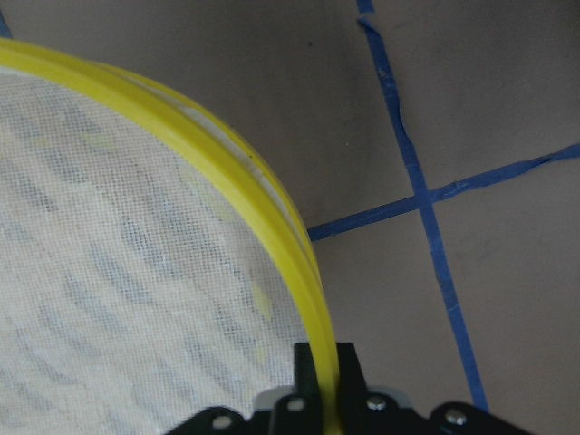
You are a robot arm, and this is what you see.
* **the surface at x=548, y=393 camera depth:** 31.8 centimetres
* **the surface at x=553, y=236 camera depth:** 30.2 centimetres
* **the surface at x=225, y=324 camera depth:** 16.1 centimetres
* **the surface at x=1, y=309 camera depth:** 16.1 centimetres
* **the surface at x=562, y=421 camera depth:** 32.1 centimetres
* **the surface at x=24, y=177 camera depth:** 14.6 centimetres
